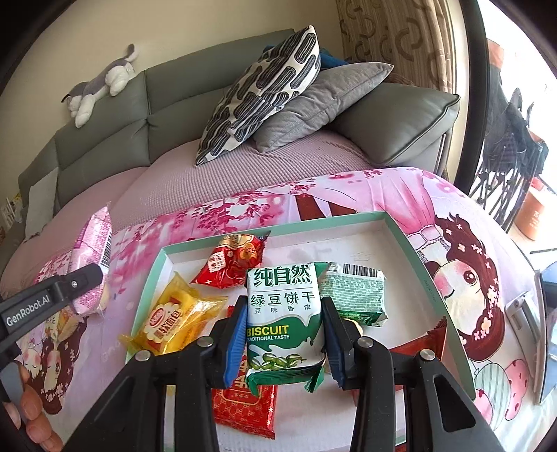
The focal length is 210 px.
Query: Is the spot at pixel column 270, row 387 set back farther from the camera than the spot at pixel column 250, row 219? (Y/N)
Result: N
Query: Please report the distance between the lens and the spot at pixel column 118, row 327. [centimetres] Answer in a sentence.
Result: It's about 20.0 cm away.
Query: I need to know which is nearer the camera, the spot at pixel column 421, row 316 or the spot at pixel column 322, row 102. Answer in a sentence.
Result: The spot at pixel column 421, row 316 is in front.
Query: Depth-wise, which is further back, the spot at pixel column 352, row 354 or the spot at pixel column 322, row 332? Answer in a sentence.
Result: My answer is the spot at pixel column 322, row 332.
Query: The spot at pixel column 250, row 219 is how far from the spot at pixel column 421, row 316 in centimetres? Tell me briefly.
Result: Close to 24.9 cm.
Query: What's the distance between the spot at pixel column 352, row 354 and the spot at pixel column 322, row 102 in centimetres? Tell me briefly.
Result: Roughly 51.2 cm.
